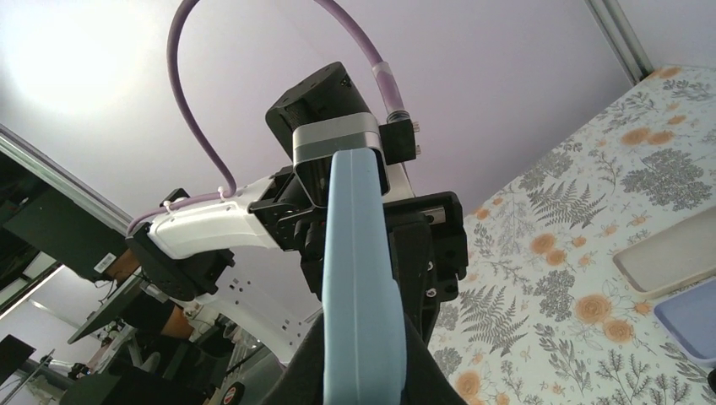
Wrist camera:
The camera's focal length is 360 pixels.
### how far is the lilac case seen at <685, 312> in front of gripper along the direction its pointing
The lilac case seen at <685, 312>: 0.231 metres.

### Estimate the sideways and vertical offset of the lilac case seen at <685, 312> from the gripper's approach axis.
It's 0.334 metres right and 0.192 metres down in the gripper's frame.

